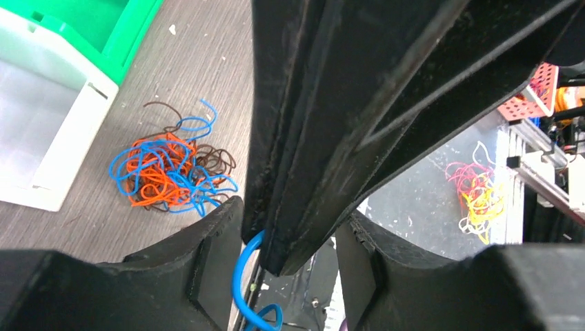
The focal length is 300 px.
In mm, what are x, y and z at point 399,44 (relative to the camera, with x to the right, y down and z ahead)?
(13, -15, 36)

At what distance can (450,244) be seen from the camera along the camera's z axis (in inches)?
20.75

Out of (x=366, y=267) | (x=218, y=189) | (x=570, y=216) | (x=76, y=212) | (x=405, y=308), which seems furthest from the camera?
(x=570, y=216)

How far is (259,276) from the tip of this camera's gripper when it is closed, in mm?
227

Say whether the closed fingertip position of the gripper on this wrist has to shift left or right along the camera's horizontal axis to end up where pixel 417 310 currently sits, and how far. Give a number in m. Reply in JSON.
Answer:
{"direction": "right", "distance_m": 0.026}

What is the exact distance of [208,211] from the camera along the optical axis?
32.7 cm

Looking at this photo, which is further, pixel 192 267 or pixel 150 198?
pixel 150 198

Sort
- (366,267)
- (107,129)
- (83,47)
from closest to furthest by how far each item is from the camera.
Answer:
(366,267) → (83,47) → (107,129)

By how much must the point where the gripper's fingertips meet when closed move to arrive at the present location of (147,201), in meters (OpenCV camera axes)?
(-0.138, 0.015, 0.140)

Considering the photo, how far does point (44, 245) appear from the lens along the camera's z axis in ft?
0.829

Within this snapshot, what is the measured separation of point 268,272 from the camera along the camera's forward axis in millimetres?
350

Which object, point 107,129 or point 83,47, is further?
point 107,129

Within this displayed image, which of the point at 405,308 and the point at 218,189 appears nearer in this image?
the point at 405,308

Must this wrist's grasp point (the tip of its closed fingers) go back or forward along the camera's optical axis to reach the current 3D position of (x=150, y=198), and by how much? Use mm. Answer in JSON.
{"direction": "forward", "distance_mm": 140}

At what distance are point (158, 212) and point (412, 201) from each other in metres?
0.383

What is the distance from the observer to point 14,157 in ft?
0.819

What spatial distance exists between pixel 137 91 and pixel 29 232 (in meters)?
0.159

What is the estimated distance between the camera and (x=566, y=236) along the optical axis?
0.817 meters

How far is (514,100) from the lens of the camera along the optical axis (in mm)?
633

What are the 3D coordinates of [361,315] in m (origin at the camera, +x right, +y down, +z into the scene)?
(0.020, 0.043, 0.085)

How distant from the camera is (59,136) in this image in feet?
0.769

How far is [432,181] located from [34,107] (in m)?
0.550

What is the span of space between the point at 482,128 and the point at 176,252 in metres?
0.720

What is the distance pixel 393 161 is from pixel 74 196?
0.973ft

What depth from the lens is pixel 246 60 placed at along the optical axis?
37.7 cm

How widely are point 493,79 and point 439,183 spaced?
20.08 inches

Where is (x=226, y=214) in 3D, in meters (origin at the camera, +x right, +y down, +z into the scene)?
(-0.025, 0.018, 0.114)
